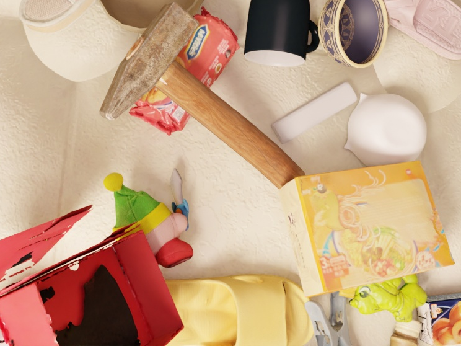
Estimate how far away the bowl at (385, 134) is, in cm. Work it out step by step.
Edge pixels: (346, 129), (427, 129)
True size ~ 11.4 cm
Size in pixels = 427 - 346 = 81 px
Focal length ~ 570 px
Depth = focal length * true size / size in pixels = 570 * 11.4 / 81 = 80.2 cm
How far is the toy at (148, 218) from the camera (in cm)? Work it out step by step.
Edge pixels: (174, 169), (174, 266)
True size ~ 12.4 cm
Size in pixels = 266 - 169 = 97 px
Depth = focal length * true size / size in pixels = 570 * 12.4 / 97 = 72.9 cm
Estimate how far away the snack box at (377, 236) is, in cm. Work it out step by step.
Edge pixels: (291, 241), (435, 207)
True size ~ 19.4 cm
Size in pixels = sqrt((435 - 291)**2 + (241 - 207)**2) = 148 px
Depth = focal length * true size / size in pixels = 570 * 19.4 / 148 = 74.7 cm
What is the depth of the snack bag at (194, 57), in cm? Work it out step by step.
Edge pixels: (223, 21), (152, 125)
True size ~ 16.9 cm
Size in pixels = sqrt((223 - 152)**2 + (125 - 21)**2) = 126 px
Depth = focal length * true size / size in pixels = 570 * 16.9 / 126 = 76.5 cm
